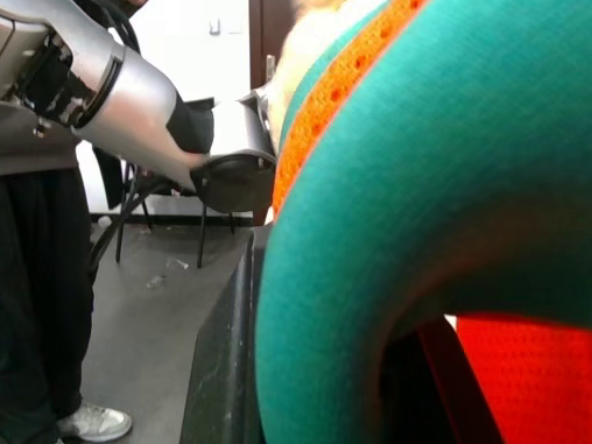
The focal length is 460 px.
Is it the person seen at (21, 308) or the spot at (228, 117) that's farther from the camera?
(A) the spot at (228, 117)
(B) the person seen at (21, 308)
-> (B)
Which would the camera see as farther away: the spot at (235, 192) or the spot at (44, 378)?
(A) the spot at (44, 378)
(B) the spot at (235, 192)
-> (A)
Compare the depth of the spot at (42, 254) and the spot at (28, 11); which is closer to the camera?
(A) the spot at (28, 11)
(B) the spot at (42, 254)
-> (A)
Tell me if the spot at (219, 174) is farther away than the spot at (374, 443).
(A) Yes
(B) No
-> (A)
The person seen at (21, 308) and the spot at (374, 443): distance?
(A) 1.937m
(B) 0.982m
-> (B)
